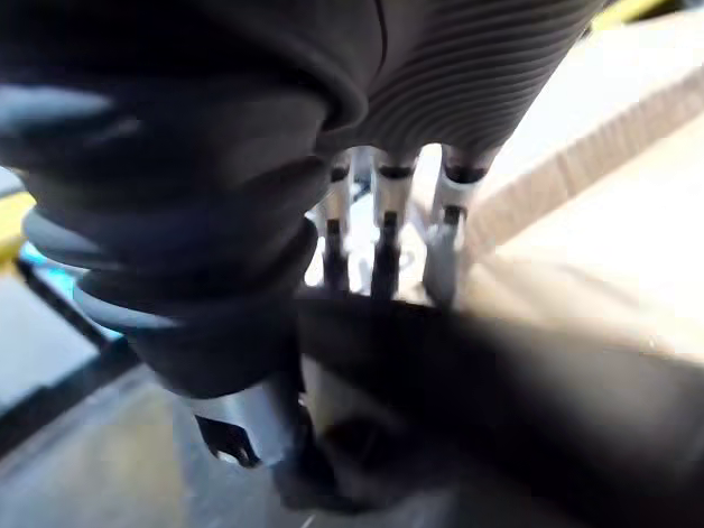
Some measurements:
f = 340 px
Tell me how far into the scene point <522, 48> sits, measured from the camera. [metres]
It's 0.066 m away.

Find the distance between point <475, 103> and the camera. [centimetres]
7.8 cm, roughly.

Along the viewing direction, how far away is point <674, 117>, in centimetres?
Estimated at 19.0 cm.

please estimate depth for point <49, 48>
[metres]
Its depth is about 0.037 m.

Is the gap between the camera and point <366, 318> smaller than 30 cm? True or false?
true

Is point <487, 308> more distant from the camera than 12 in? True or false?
false

